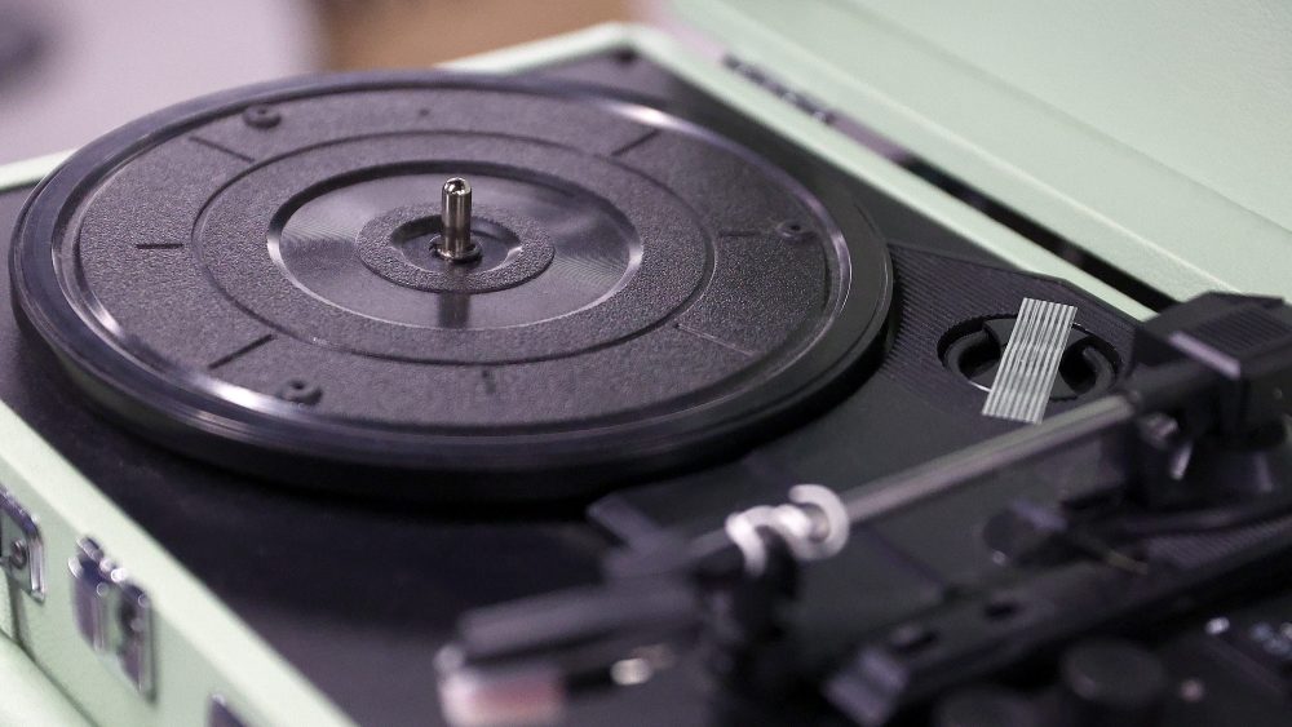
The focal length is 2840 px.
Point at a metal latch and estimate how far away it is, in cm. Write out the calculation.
Position in the image: (113, 615)
Edge pixels: (80, 540), (150, 696)
Apparent size = √((150 - 80)² + (696 - 540)²) = 171 px
True size ≈ 3.4 cm
Distance from the camera = focal length × true size / apparent size = 2840 × 3.4 / 171 = 56.5 cm
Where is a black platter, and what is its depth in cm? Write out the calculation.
Position in the image: (420, 345)
Edge pixels: (13, 267), (885, 306)
Apparent size = √((885 - 13)² + (306 - 267)²) = 873 px
True size ≈ 19.2 cm
Distance from the camera = focal length × true size / apparent size = 2840 × 19.2 / 873 = 62.5 cm
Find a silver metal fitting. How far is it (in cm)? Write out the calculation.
Position in the image: (792, 527)
Edge pixels: (731, 541), (846, 514)
Apparent size = √((846 - 731)² + (541 - 514)²) = 118 px
True size ≈ 2.1 cm
Distance from the camera = focal length × true size / apparent size = 2840 × 2.1 / 118 = 50.5 cm
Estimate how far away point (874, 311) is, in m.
0.622
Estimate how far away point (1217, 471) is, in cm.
56.0
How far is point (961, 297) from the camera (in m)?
0.650
